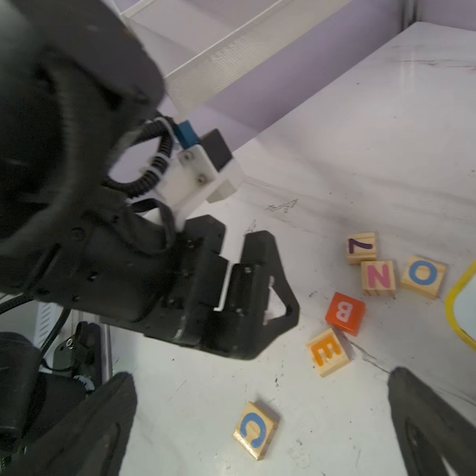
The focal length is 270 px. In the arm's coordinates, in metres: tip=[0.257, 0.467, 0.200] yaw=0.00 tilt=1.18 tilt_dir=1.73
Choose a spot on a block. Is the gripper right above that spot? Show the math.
Block: at (346, 313)
Spot straight below the gripper: (331, 432)
Gap right in the image: about 0.030 m
Gap up in the image: about 0.087 m
Image right, in the arm's axes = (cos(yaw), sin(yaw)) = (cos(0.00), sin(0.00)) = (1.000, 0.000)
Image up, in the arm's axes = (-sin(yaw), cos(yaw)) = (0.000, 1.000)
Move = gap right * image right + gap up * image up = 0.030 * (1.000, 0.000) + 0.087 * (0.000, 1.000) = (0.030, 0.087) m
Goal = tip + move = (0.257, 0.467) + (0.030, 0.087) = (0.287, 0.554) m
Distance to move = sqrt(0.030^2 + 0.087^2) = 0.092 m
Lined up (within 0.02 m)? 0.092 >= 0.02, so no
